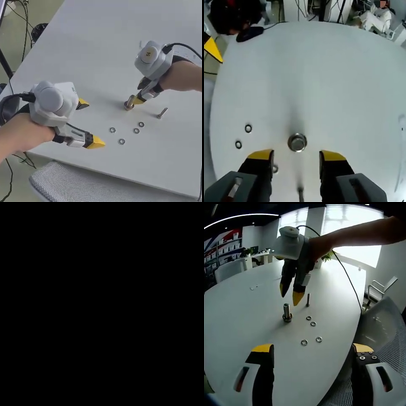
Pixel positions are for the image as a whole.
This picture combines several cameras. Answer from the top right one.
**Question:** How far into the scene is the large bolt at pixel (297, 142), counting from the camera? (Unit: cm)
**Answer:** 13.2 cm

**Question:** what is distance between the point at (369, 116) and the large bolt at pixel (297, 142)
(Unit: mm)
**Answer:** 196 mm

